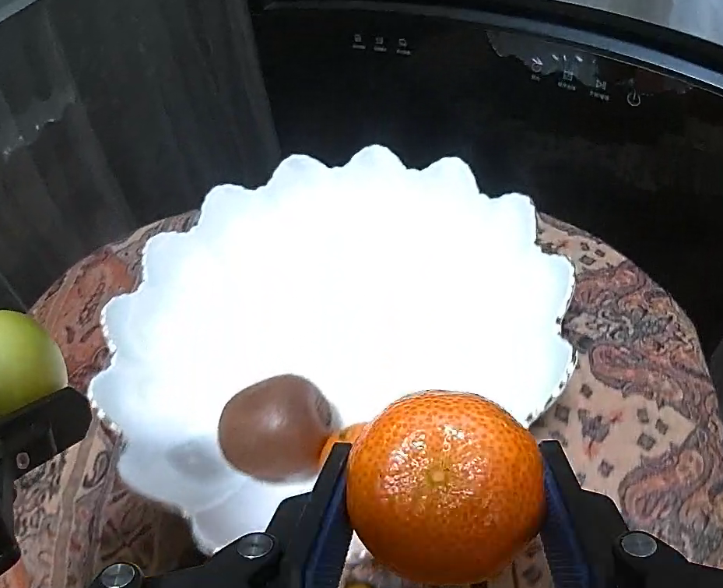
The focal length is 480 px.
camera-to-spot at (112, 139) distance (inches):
19.6
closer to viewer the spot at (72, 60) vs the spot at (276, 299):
spot at (276, 299)
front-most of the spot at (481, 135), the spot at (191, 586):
spot at (191, 586)
